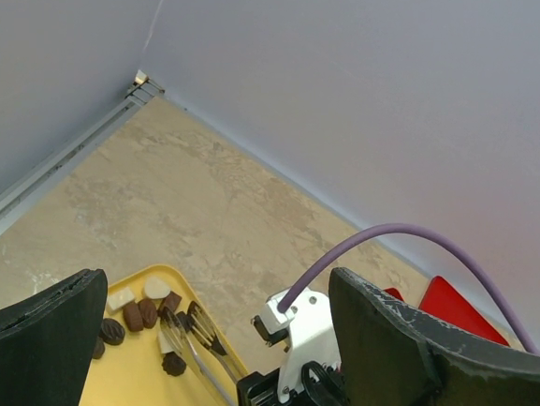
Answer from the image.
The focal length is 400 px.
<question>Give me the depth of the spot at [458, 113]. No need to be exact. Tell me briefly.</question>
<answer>It's about 26 inches away.</answer>
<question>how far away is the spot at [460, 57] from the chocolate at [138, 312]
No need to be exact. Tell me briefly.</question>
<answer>Best guess: 23 inches.</answer>
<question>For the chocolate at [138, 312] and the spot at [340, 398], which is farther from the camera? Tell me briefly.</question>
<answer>I think the chocolate at [138, 312].</answer>
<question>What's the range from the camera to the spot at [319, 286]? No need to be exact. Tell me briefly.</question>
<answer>Depth: 26 inches.</answer>
